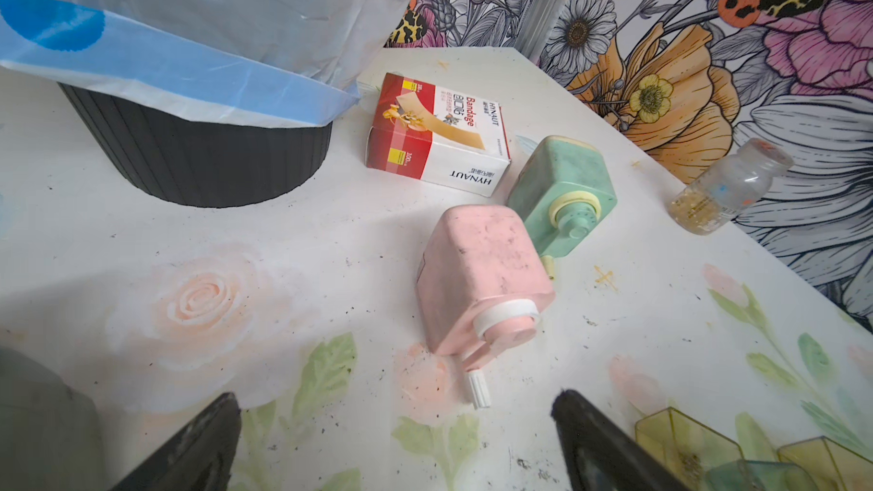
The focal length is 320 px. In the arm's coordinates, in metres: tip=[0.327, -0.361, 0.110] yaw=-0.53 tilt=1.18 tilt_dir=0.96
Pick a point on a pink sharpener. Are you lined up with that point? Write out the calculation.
Pink sharpener: pixel (479, 274)
Where the gripper would land if lowered vertically: (362, 462)
Offset right in the picture ≈ 0.048 m
Offset up in the picture ≈ 0.071 m
Picture right, in the arm's axes = (cos(yaw), sin(yaw)) = (cos(-0.53), sin(-0.53)) = (0.863, -0.506)
Picture up, in the arm's axes = (-sin(yaw), cos(yaw)) = (0.506, 0.863)
Move = offset right * picture right + offset up * picture up = 0.048 * (0.863, -0.506) + 0.071 * (0.506, 0.863) = (0.077, 0.037) m
Goal = tip + move = (0.327, -0.361) + (0.077, 0.037) = (0.404, -0.324) m
Distance to move = sqrt(0.077^2 + 0.037^2) = 0.085 m
Lined up (within 0.02 m)? 0.085 >= 0.02, so no
